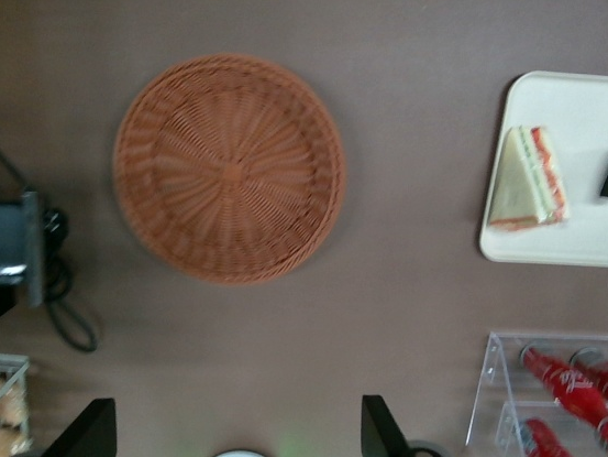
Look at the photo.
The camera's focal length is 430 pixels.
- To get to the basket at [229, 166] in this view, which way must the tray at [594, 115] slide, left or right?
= left
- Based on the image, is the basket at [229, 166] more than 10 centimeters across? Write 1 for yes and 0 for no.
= 1
